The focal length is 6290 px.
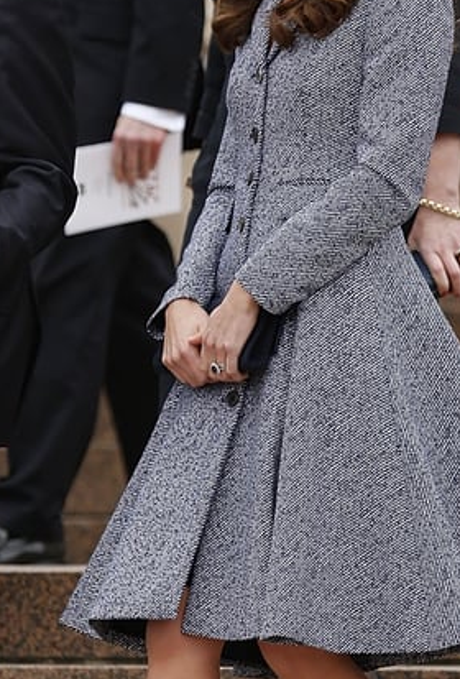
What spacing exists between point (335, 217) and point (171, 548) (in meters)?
0.60

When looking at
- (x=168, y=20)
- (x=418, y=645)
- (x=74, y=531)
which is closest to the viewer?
(x=418, y=645)

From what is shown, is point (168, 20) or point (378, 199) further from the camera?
point (168, 20)

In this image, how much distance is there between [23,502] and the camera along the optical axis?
1352cm

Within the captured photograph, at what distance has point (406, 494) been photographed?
10.1m

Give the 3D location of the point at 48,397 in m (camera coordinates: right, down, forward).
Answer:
(-0.39, 0.12, 13.56)

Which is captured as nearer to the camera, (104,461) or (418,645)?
(418,645)

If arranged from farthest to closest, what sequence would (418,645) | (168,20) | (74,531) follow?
(74,531) → (168,20) → (418,645)

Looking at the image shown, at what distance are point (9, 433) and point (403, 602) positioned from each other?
1.09 meters

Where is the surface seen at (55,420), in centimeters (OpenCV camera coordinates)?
(-38, 17, 1352)

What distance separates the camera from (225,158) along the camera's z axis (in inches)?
425

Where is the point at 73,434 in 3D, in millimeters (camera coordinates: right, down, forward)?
(-338, 205, 13537)

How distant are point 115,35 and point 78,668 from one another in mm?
1961

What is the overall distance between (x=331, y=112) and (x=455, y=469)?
2.09ft

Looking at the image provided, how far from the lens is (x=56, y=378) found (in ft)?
44.5

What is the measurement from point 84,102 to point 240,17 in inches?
120

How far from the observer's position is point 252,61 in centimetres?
1071

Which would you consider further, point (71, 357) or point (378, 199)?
point (71, 357)

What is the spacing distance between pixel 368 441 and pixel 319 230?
0.36 m

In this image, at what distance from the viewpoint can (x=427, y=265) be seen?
35.9 feet

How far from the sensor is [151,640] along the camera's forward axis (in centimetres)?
1032

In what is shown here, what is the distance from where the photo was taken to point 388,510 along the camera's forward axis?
1010 cm

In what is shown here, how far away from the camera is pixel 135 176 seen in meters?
13.5
